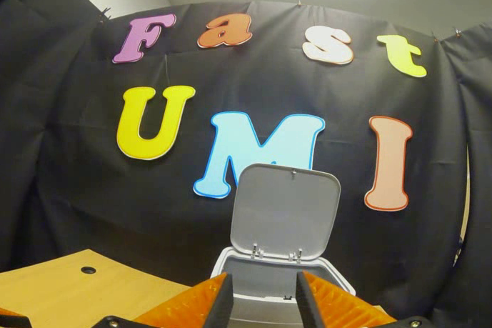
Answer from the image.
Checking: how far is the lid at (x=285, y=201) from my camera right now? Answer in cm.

approx. 40.5 centimeters

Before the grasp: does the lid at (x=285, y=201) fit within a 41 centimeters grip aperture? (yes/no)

yes

